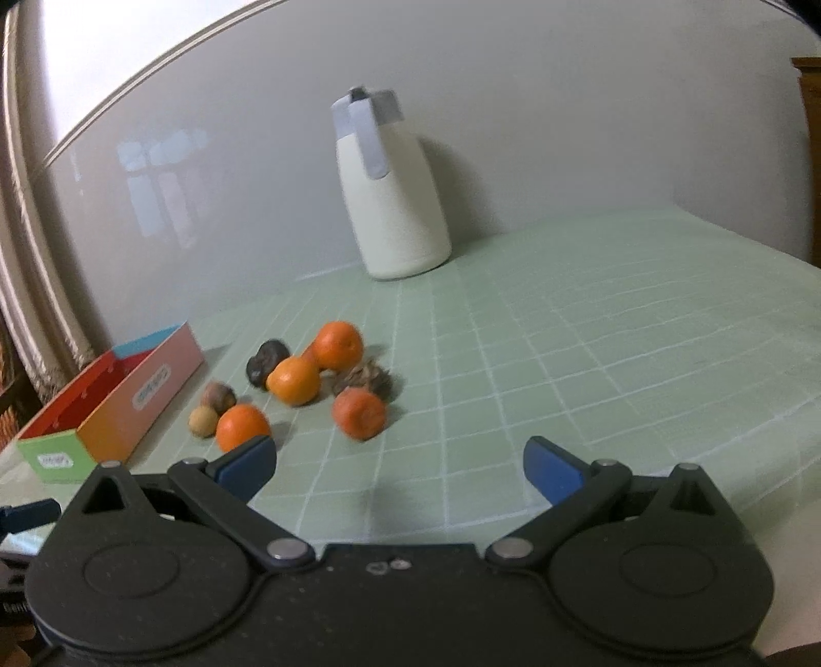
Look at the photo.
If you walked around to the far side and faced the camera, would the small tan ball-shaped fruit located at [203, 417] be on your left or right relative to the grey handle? Right.
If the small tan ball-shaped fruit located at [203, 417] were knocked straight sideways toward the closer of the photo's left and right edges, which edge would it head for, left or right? Left.
